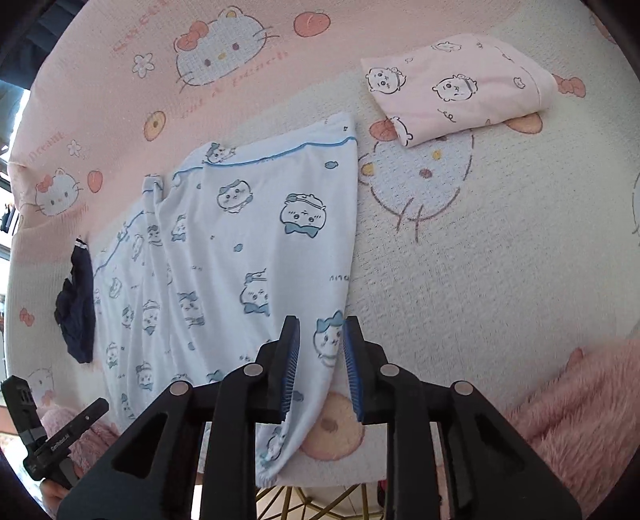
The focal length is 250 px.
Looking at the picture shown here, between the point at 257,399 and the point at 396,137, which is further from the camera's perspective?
the point at 396,137

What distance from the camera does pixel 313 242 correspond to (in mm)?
192

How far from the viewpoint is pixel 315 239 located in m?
0.192

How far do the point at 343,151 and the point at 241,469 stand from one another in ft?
0.731

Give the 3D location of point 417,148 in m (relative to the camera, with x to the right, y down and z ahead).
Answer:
(0.089, -0.108, 0.188)

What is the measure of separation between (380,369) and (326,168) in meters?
0.176

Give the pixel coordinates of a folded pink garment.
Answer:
(459, 88)

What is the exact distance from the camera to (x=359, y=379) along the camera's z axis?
7.6 cm

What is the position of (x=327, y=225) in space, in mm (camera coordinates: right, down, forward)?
(7, -34, 191)

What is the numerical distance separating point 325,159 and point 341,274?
106 millimetres

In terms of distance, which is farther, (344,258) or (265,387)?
(344,258)

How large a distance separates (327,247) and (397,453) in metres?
0.155

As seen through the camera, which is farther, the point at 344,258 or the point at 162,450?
the point at 344,258

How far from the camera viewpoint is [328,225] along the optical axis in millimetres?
191

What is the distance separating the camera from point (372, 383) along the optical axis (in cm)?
7.3

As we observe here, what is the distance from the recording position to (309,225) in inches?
7.72

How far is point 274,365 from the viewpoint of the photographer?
8.3 cm

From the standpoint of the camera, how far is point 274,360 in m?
0.086
